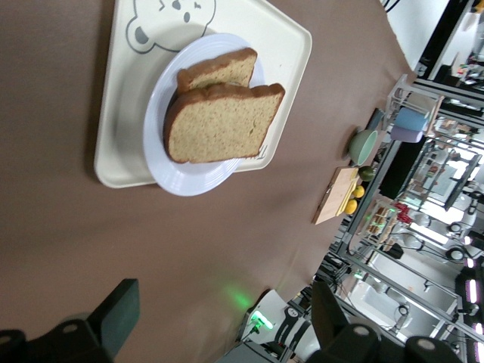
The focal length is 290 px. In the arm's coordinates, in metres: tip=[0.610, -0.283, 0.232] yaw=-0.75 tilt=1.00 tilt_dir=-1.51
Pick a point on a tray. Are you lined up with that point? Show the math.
Tray: at (152, 29)
Where the gripper would land if lowered straight down: (52, 148)
Gap right in the image ~ 0.137 m
Gap up in the image ~ 0.081 m
Image right, in the arm's axes = (cos(yaw), sin(yaw)) = (cos(-0.75), sin(-0.75)) = (0.732, -0.682)
Image up, in the arm's axes = (-sin(yaw), cos(yaw)) = (0.682, 0.732)
Move = gap right * image right + gap up * image up = 0.137 * (0.732, -0.682) + 0.081 * (0.682, 0.732) = (0.156, -0.034) m
Goal = tip + move = (0.610, -0.283) + (0.156, -0.034) = (0.766, -0.317) m
Length of the move = sqrt(0.156**2 + (-0.034)**2) = 0.160 m
Lined up (within 0.02 m)? 0.160 >= 0.02, so no
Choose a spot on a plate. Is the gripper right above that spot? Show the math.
Plate: at (187, 179)
Where the gripper would land if lowered straight down: (52, 148)
Gap right in the image ~ 0.131 m
Gap up in the image ~ -0.109 m
Image right, in the arm's axes = (cos(yaw), sin(yaw)) = (cos(-0.75), sin(-0.75)) = (0.732, -0.682)
Image up, in the arm's axes = (-sin(yaw), cos(yaw)) = (0.682, 0.732)
Move = gap right * image right + gap up * image up = 0.131 * (0.732, -0.682) + (-0.109) * (0.682, 0.732) = (0.022, -0.169) m
Goal = tip + move = (0.610, -0.283) + (0.022, -0.169) = (0.632, -0.452) m
Length of the move = sqrt(0.022**2 + (-0.169)**2) = 0.170 m
Lined up (within 0.02 m)? 0.170 >= 0.02, so no
